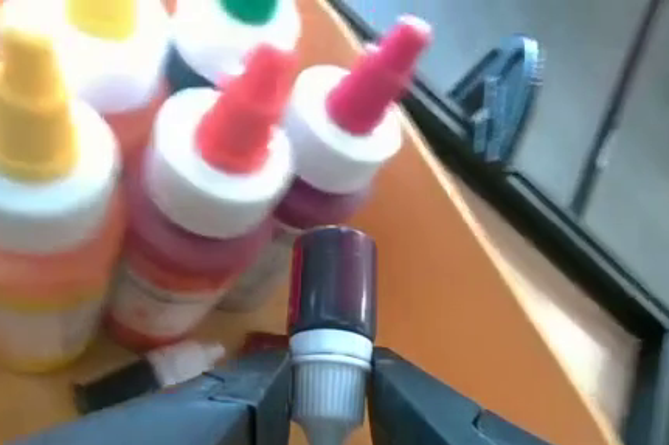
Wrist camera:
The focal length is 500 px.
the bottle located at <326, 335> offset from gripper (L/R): left: 0.003 m
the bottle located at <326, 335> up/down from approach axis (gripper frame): up: 0.011 m
